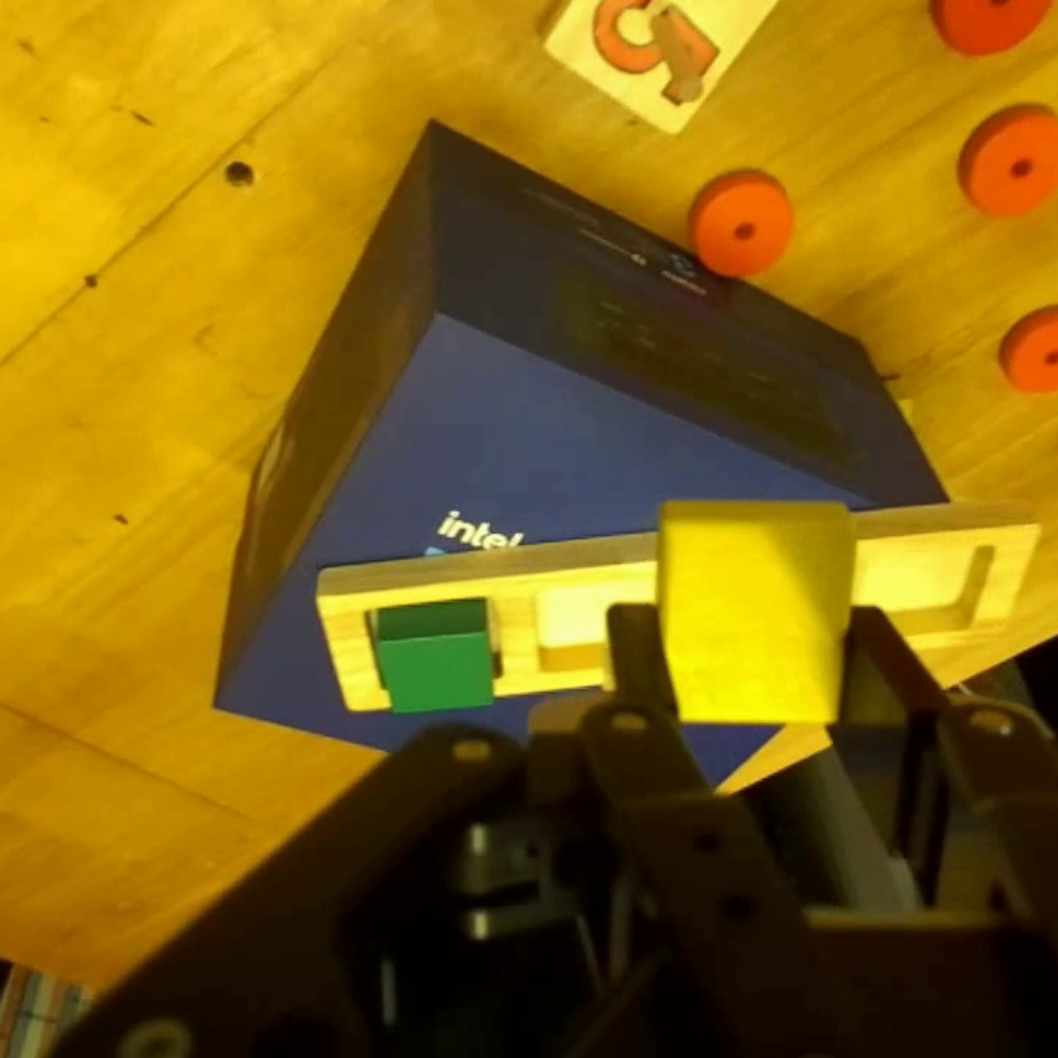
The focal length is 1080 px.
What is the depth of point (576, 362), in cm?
28.6
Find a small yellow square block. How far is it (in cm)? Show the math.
Location: (757, 610)
Edges: (751, 725), (758, 502)
Apparent size = sqrt((758 - 751)^2 + (725 - 502)^2) = 223 px
Real size: about 3.5 cm
Distance from the camera = focal length * real size / apparent size = 1080 * 3.5 / 223 = 17.0 cm
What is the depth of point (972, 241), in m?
0.406
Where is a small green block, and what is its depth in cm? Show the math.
Location: (438, 657)
Edges: (377, 665), (491, 651)
Apparent size = sqrt((491 - 377)^2 + (665 - 651)^2) = 115 px
Real size: about 3.3 cm
Distance from the camera = focal length * real size / apparent size = 1080 * 3.3 / 115 = 31.0 cm
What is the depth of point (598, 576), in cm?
31.6
